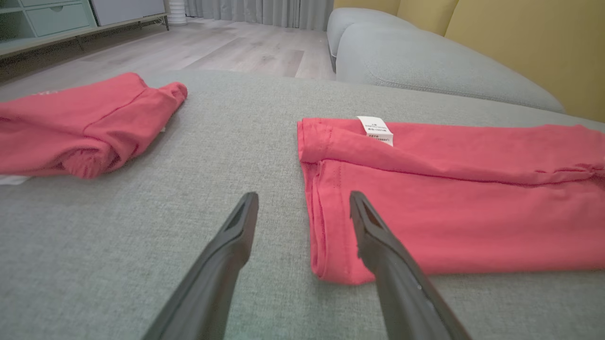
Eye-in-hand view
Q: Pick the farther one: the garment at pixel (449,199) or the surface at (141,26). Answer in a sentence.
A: Between the garment at pixel (449,199) and the surface at (141,26), the object deeper in the scene is the surface at (141,26).
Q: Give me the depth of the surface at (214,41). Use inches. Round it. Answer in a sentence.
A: In this image, the depth of the surface at (214,41) is roughly 83 in.
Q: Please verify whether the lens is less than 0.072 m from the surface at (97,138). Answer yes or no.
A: no
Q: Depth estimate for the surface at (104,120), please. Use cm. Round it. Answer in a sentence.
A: The z-distance from the camera to the surface at (104,120) is 16 cm.
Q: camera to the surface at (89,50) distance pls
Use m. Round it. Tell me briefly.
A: The surface at (89,50) sits 1.63 m from the camera.
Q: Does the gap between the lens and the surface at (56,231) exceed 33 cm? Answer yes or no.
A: no
